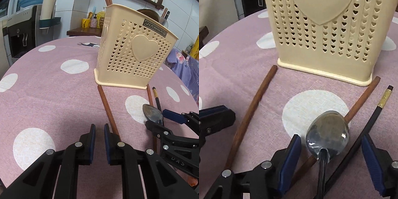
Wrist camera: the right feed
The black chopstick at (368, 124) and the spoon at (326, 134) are 0.046 m apart.
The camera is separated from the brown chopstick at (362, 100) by 0.144 m.
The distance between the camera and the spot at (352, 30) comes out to 0.117 m.
